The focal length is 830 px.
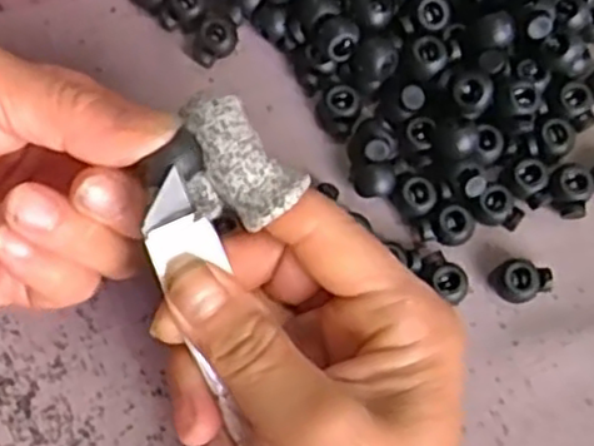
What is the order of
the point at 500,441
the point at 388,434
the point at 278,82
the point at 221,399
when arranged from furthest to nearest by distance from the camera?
the point at 278,82
the point at 500,441
the point at 221,399
the point at 388,434

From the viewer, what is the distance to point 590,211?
307mm

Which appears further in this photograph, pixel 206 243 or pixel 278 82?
pixel 278 82

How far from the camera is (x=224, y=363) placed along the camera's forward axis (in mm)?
217

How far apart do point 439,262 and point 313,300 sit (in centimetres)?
6.2

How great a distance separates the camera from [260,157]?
0.747 feet

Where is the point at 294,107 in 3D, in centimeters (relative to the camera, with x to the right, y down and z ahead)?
(-0.1, -4.4, 31.7)

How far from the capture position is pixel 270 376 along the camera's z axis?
0.700ft

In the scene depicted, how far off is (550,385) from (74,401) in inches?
6.54

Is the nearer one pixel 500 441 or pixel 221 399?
pixel 221 399

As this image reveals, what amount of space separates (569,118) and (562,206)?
0.107 ft

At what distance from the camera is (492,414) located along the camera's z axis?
0.289 m

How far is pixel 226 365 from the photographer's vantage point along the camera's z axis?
0.217 metres

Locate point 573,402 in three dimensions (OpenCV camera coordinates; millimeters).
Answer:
(96, 62, 291)

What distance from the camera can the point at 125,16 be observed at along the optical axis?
1.064 feet

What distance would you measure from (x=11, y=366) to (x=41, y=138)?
102 millimetres

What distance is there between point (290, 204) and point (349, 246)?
0.066ft

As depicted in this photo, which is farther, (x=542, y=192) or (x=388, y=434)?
(x=542, y=192)

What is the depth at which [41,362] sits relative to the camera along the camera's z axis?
29.1 cm

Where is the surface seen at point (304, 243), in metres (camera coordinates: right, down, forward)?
(0.002, 0.006, 0.229)

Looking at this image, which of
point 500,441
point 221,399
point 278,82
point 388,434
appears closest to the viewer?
point 388,434

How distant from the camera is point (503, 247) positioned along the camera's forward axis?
0.303 m

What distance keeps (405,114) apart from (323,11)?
0.048 metres
